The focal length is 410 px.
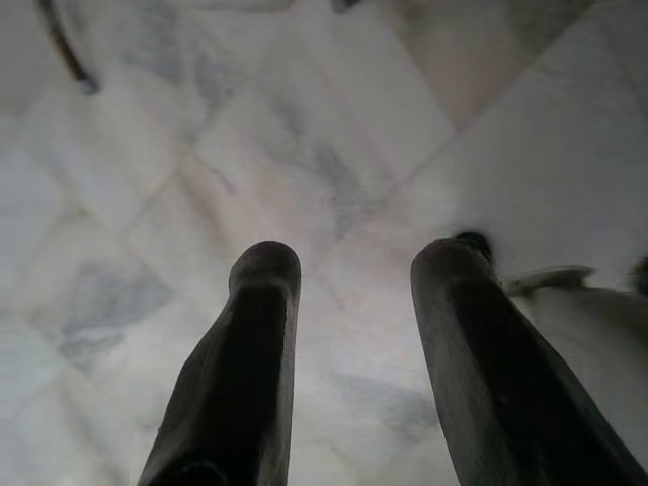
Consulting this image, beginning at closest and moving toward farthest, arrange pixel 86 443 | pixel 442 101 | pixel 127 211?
pixel 442 101, pixel 127 211, pixel 86 443

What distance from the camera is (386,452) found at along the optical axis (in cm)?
64.1

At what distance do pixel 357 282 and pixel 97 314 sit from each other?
45.7 cm

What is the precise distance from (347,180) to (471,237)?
197 mm

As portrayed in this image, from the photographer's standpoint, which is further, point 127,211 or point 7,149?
point 7,149

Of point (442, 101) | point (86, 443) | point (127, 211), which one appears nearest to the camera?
point (442, 101)

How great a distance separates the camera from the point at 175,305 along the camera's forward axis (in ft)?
2.218

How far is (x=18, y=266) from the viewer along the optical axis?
749 mm

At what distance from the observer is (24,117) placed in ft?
2.485

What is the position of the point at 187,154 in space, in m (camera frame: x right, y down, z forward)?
(-0.218, -0.136, 0.643)

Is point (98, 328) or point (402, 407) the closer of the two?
point (402, 407)

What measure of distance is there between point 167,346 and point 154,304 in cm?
7.5

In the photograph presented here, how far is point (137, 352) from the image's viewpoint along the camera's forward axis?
70.3 cm

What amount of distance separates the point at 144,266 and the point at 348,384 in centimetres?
38.3

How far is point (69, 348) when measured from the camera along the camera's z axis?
73.6cm

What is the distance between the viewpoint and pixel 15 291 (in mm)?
753

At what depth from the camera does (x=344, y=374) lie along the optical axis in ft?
2.100

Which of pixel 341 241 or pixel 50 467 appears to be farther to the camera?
pixel 50 467

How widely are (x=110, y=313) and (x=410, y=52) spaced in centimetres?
63.9

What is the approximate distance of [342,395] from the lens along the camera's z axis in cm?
64.4

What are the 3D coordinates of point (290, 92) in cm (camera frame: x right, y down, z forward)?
(-5.6, -22.5, 62.4)

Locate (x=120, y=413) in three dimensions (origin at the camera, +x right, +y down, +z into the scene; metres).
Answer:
(-0.368, 0.307, 0.730)

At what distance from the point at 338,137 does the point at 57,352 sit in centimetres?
63.4
